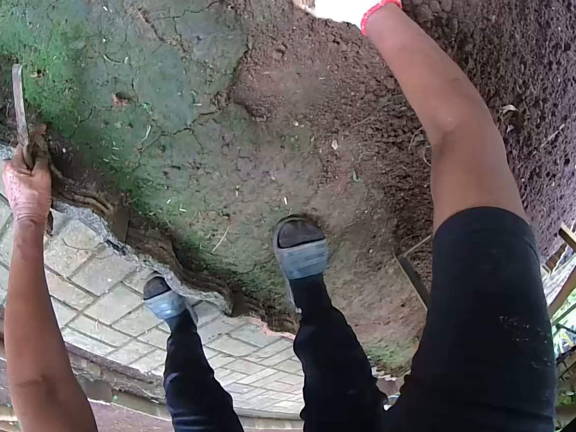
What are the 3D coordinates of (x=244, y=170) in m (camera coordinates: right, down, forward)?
(-0.071, -0.073, 0.508)

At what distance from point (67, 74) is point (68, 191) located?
0.574 ft

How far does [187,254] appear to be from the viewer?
0.600m

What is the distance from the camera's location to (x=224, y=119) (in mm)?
453

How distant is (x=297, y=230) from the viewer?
0.597 meters

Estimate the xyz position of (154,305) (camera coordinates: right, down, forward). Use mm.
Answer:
(-348, 236, 746)

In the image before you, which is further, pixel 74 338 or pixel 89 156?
pixel 74 338

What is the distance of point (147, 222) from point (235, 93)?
0.279 meters

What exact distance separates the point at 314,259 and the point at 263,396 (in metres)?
1.383

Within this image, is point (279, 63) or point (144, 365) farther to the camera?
point (144, 365)

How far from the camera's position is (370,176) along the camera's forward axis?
64.8 cm

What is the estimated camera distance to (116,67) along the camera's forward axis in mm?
343

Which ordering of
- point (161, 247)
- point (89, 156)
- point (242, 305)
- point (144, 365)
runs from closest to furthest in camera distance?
1. point (89, 156)
2. point (161, 247)
3. point (242, 305)
4. point (144, 365)

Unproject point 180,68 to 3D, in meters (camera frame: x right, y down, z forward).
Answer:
(-0.146, -0.198, 0.373)

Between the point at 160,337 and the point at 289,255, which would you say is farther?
the point at 160,337

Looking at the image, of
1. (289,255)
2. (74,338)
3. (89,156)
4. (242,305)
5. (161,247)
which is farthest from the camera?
(74,338)

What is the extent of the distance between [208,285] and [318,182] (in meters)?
0.296

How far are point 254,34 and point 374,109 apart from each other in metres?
0.255

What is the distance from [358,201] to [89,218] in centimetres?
51.8

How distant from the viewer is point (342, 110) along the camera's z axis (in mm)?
529

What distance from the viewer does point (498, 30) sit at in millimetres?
425

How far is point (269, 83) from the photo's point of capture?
475 millimetres

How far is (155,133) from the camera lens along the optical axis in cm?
43.2
